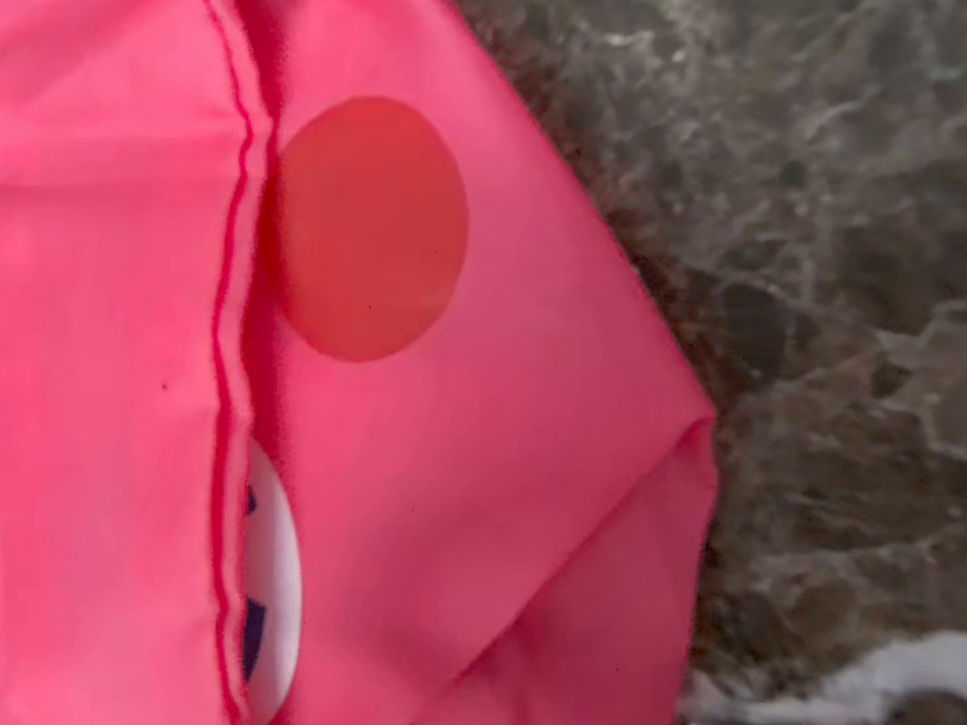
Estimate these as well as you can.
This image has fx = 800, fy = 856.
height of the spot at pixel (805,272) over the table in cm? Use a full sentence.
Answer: Measured up from the table, the spot at pixel (805,272) is at 0.0 cm.
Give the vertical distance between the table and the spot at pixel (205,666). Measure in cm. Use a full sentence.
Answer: Relative to the table, the height of the spot at pixel (205,666) is 1.8 cm.
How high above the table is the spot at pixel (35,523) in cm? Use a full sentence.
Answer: Relative to the table, the height of the spot at pixel (35,523) is 1.8 cm.
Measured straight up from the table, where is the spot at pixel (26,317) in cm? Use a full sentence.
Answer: Measured up from the table, the spot at pixel (26,317) is at 1.7 cm.
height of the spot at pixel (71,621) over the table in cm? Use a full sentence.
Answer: Measured up from the table, the spot at pixel (71,621) is at 1.9 cm.
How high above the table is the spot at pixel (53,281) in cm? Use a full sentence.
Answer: Relative to the table, the height of the spot at pixel (53,281) is 1.6 cm.
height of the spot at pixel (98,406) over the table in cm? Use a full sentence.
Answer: The spot at pixel (98,406) is 1.7 cm above the table.
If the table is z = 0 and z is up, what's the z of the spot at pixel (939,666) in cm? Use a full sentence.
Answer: The spot at pixel (939,666) is 0.0 cm above the table.
